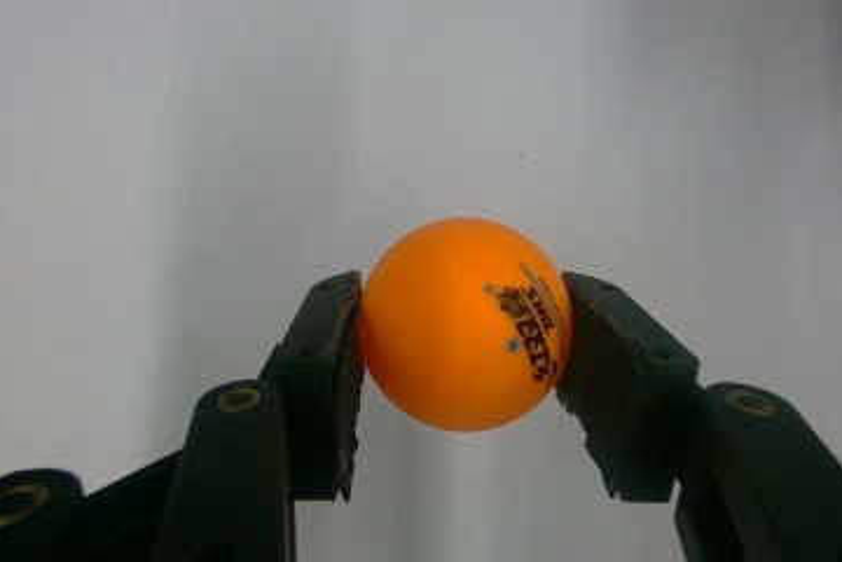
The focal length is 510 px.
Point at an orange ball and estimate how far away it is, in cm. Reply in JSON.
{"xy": [466, 307], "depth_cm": 7.0}
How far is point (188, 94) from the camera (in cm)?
20.5
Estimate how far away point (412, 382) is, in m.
0.075
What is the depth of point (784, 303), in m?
0.164
